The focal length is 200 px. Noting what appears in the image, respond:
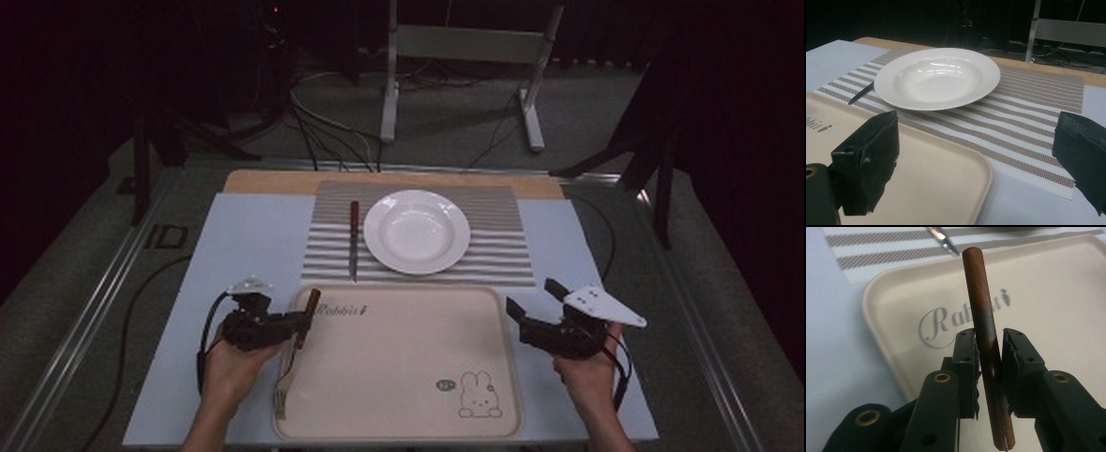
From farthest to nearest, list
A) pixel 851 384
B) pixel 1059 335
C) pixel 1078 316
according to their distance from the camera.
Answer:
pixel 1078 316 > pixel 1059 335 > pixel 851 384

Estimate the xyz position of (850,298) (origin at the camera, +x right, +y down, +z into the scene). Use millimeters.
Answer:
(-74, -29, 149)

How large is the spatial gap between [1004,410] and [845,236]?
0.178 m

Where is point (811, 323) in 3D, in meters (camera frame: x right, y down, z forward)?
(-0.091, -0.010, 0.134)

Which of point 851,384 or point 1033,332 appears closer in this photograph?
point 851,384

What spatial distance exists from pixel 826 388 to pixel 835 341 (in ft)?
0.097

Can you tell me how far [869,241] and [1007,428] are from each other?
0.178 metres

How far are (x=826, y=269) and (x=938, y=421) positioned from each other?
15.2cm

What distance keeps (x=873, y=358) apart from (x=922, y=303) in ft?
0.183

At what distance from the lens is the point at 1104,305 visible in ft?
0.831

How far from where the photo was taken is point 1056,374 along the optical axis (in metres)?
0.070

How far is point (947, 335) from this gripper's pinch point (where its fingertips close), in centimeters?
5.2

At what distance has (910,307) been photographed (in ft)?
0.517

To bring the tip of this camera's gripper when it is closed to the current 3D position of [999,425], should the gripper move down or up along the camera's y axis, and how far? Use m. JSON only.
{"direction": "down", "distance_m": 0.033}

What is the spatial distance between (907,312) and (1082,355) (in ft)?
0.572

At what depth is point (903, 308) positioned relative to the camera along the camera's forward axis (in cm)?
15.5

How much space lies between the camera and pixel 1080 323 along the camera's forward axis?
21.9 cm

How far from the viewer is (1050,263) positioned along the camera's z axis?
0.251m

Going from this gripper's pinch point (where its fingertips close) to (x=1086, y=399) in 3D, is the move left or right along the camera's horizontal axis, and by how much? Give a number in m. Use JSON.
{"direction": "right", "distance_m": 0.021}

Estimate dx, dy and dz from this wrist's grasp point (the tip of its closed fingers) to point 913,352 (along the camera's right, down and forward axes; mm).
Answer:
(-47, 2, 30)

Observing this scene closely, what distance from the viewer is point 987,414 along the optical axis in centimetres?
13.5

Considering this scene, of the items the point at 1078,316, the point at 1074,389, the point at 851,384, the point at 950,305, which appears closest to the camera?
the point at 1074,389

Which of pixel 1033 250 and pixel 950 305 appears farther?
pixel 1033 250

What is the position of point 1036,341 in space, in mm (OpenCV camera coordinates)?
(75, 1, 186)

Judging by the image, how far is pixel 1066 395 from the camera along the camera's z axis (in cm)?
5.9

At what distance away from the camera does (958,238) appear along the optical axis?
0.703 feet
